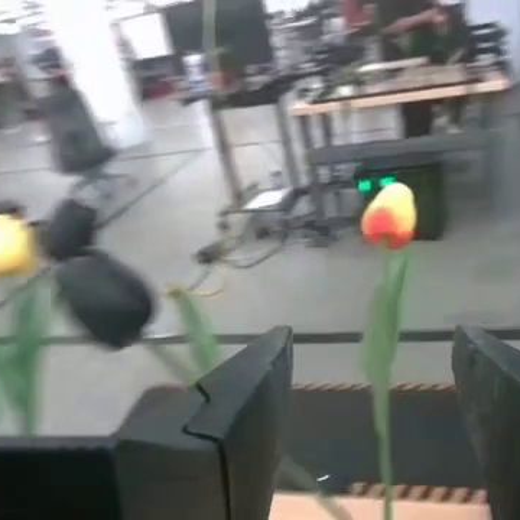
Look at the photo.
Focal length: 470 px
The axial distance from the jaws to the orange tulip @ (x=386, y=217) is 19.2 centimeters.
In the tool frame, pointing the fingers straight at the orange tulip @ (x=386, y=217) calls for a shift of 2.5 centimeters right and 2.3 centimeters down.
